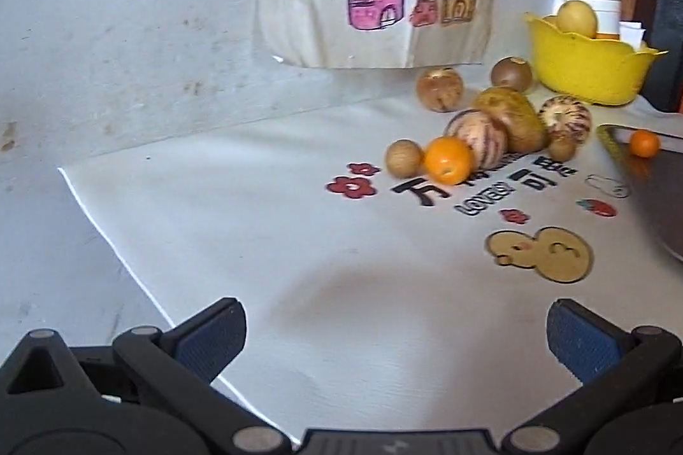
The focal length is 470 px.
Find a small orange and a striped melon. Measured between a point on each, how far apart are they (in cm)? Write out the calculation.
Small orange: at (446, 158), depth ≈ 31.3 cm
Striped melon: at (478, 130), depth ≈ 33.5 cm
Offset across the image ≈ 3.4 cm
Depth offset = 33.5 - 31.3 = 2.2 cm
Straight-line distance = sqrt(offset across the image^2 + depth offset^2) = sqrt(3.4^2 + 2.2^2) = 4.0 cm
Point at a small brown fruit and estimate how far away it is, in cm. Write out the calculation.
Position in the image: (439, 86)
Opposite edges: (416, 90), (464, 90)
Apparent span = 464 - 416 = 48 px
Physical span ≈ 4.9 cm
Depth = focal length * physical span / apparent span = 470 * 4.9 / 48 = 48.0 cm
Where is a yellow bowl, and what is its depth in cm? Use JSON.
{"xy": [606, 72], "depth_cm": 57.6}
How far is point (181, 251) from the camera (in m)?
0.215
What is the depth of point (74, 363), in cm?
7.1
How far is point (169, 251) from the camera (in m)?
0.214
